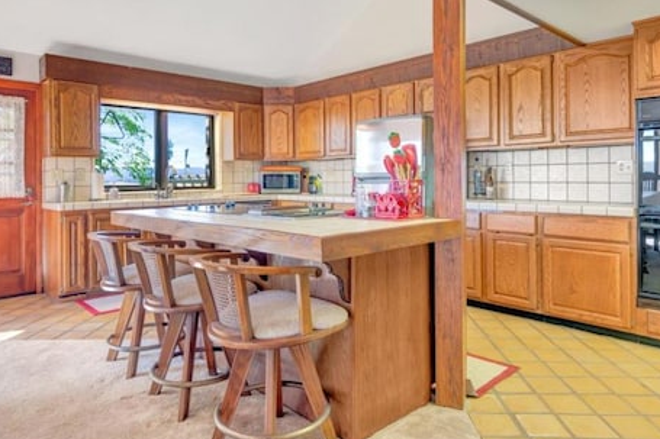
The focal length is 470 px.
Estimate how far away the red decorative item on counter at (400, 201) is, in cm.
218.6
